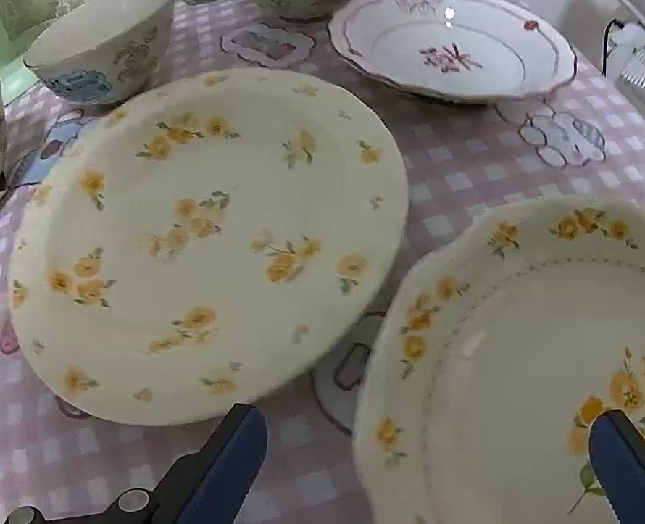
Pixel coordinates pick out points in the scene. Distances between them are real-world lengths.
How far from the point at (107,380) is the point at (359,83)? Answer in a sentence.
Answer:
In the real scene, the point at (359,83) and the point at (107,380) are separated by 23.9 cm, point to point.
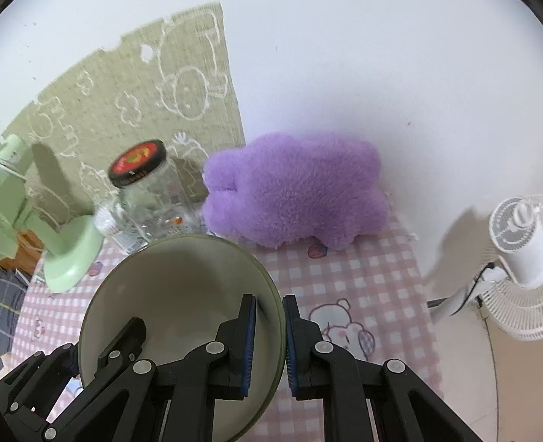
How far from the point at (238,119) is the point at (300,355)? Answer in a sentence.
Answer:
In the real scene, the point at (300,355) and the point at (238,119) are separated by 27.1 cm, point to point.
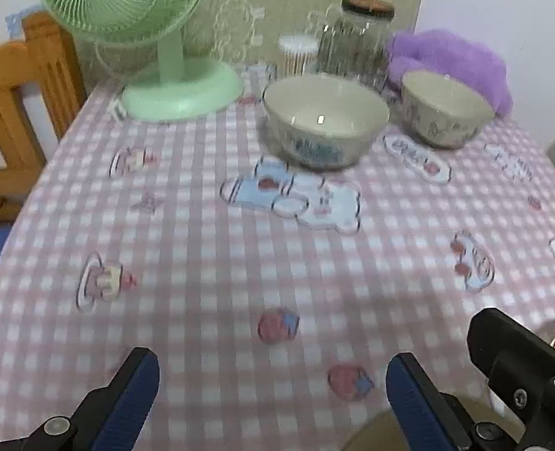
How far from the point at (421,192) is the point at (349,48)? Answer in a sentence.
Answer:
In the real scene, the point at (349,48) and the point at (421,192) are separated by 22.2 cm, point to point.
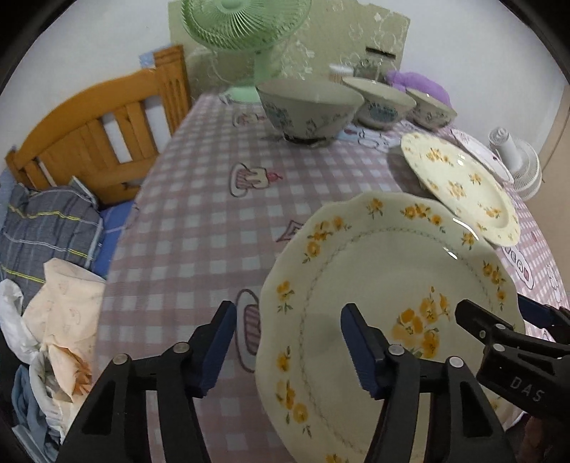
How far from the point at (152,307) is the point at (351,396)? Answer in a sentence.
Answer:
In the real scene, the point at (351,396) and the point at (152,307) are separated by 14.0 cm, point to point.
